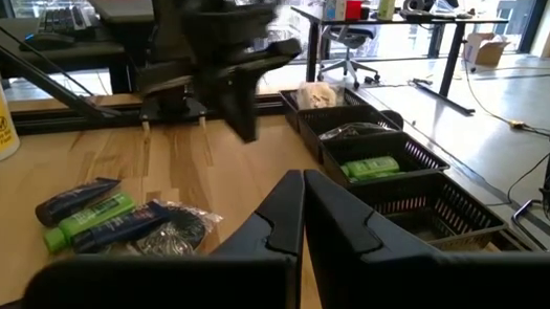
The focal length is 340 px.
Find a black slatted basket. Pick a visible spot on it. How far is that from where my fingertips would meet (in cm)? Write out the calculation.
Where the fingertips would meet: at (308, 180), depth ~ 10.9 cm
Black slatted basket: at (353, 149), depth ~ 53.4 cm
Ahead = object depth - fingertip depth = 53.4 - 10.9 = 42.5 cm
Right of the fingertips ~ 11.2 cm
Down from the fingertips ~ 2.4 cm
Straight-line distance = sqrt(ahead**2 + right**2 + down**2) = sqrt(42.5**2 + 11.2**2 + 2.4**2) = 44.0 cm
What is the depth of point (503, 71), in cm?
407.3
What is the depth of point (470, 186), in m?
1.955
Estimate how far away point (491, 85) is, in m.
3.596
